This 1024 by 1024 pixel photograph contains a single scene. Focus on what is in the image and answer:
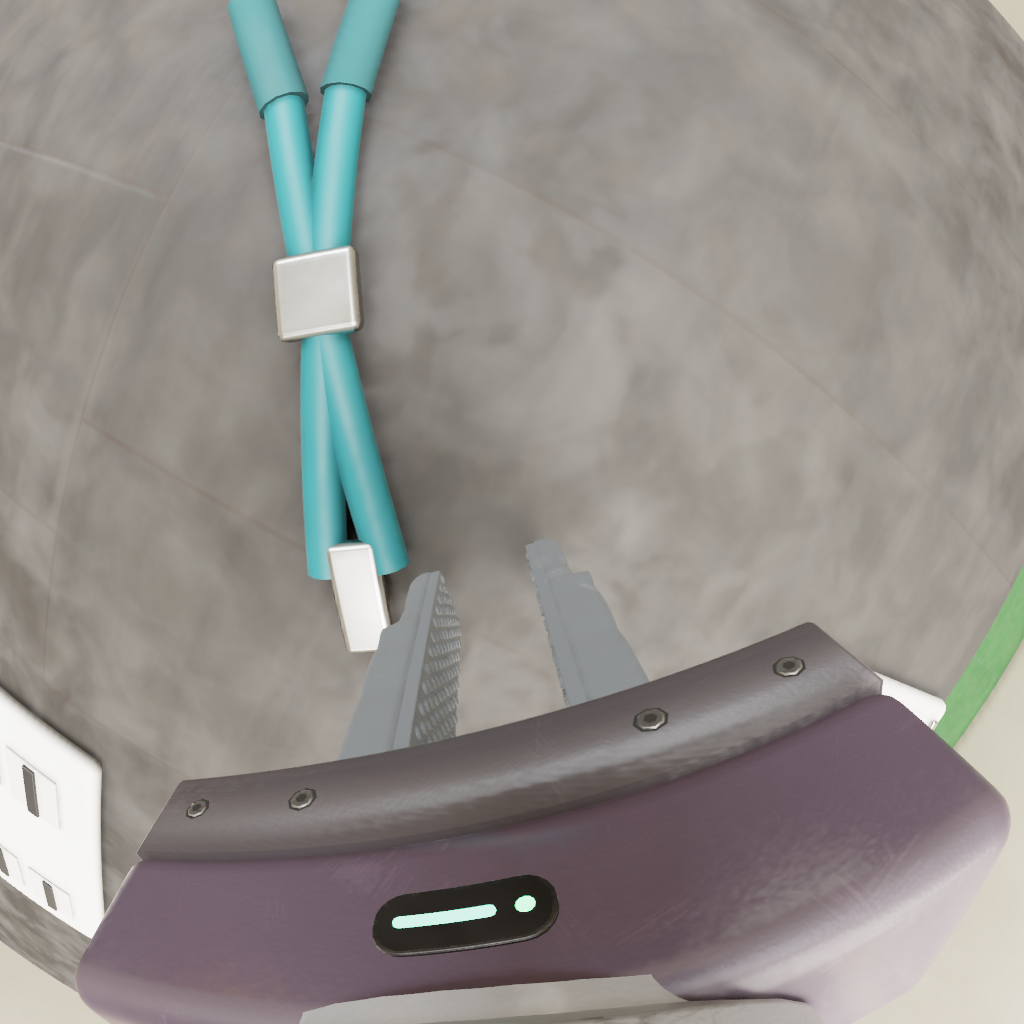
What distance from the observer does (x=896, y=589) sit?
22.1cm

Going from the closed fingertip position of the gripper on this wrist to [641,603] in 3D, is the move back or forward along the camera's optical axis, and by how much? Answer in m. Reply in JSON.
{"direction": "forward", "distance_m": 0.027}

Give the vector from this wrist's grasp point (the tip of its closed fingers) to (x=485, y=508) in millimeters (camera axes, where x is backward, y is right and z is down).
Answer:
(-13, -3, -28)

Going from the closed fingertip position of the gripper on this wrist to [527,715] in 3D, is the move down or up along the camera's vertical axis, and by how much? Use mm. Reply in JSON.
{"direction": "down", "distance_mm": 63}

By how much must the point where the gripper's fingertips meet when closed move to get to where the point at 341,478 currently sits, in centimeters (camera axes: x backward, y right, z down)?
(0.6, -5.2, -3.8)

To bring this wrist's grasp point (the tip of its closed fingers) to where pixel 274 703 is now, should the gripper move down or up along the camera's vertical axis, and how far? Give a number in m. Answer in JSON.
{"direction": "down", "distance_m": 0.060}

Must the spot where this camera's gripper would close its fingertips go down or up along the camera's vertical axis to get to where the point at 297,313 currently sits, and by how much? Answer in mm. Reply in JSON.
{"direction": "up", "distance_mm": 92}

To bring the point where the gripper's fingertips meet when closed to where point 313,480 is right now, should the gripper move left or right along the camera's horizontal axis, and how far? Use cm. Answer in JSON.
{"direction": "left", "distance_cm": 6.2}

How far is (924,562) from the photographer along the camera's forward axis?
21.9 centimetres

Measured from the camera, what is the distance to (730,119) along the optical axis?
6.38 inches

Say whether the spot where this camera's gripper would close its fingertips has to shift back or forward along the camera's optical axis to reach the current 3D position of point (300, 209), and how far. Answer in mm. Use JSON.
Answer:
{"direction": "back", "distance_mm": 35}

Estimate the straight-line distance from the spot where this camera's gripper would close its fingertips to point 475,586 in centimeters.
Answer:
2.2

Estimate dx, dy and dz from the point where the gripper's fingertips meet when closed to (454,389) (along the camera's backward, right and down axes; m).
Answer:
(-0.001, -0.014, -0.070)

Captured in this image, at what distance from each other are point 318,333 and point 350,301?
0.59 inches

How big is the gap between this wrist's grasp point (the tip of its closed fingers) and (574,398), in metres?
0.074

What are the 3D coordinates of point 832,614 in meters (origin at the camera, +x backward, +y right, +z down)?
(-0.221, 0.155, 0.050)

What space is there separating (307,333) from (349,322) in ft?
0.049

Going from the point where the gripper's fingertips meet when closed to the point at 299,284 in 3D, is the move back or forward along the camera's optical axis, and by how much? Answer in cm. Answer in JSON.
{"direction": "back", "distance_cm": 3.0}

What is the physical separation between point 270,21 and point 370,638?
245 millimetres

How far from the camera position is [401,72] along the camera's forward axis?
0.496 ft
